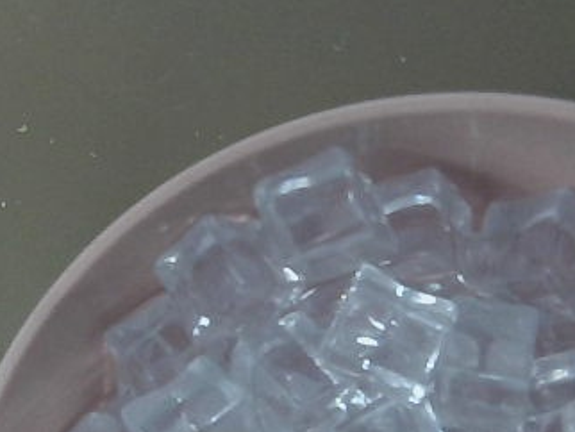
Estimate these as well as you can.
Input: what depth is the point at 338,393 at
[cm]
Output: 18.1
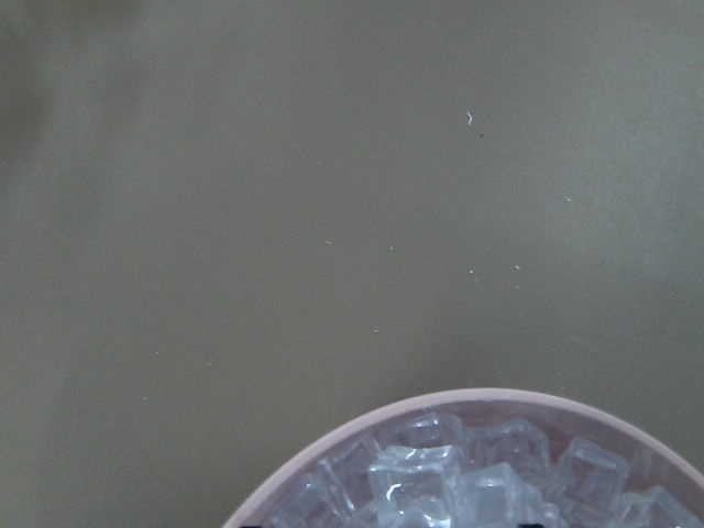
Input: what depth is the point at 96,129 at
[cm]
Output: 25.0
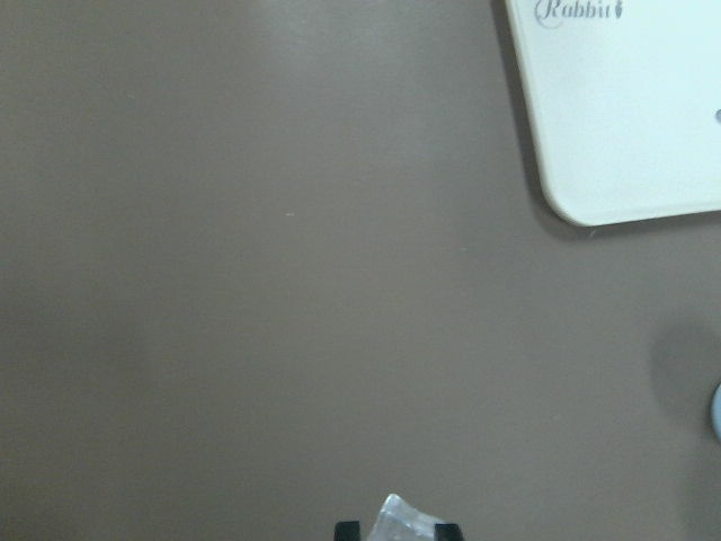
Input: what depth is the point at 648,200 at
[cm]
Output: 39.3
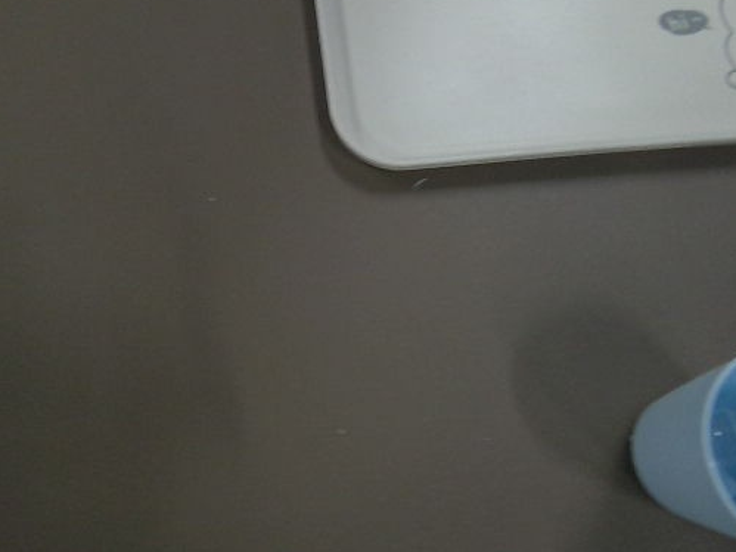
Input: what depth is the point at 540,517 at
[cm]
Output: 29.9
